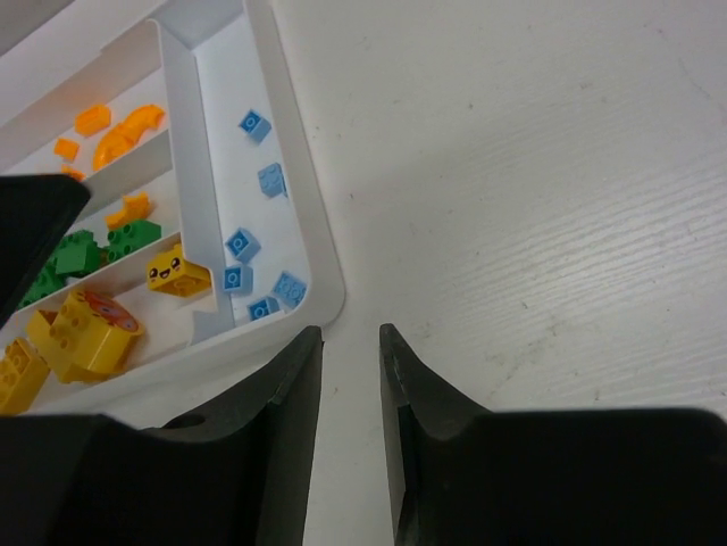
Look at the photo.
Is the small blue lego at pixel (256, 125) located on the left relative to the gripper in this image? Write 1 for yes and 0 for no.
1

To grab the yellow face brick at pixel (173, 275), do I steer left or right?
left

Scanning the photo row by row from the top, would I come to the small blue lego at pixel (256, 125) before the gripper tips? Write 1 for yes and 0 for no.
1

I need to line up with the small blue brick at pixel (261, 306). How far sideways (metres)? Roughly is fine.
left 0.06 metres

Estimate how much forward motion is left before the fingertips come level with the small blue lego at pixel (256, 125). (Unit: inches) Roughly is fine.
~8 inches

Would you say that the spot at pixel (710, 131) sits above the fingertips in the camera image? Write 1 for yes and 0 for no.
1

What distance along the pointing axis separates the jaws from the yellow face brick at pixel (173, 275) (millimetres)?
~95 millimetres

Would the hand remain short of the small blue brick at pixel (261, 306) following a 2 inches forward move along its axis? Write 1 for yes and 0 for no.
1

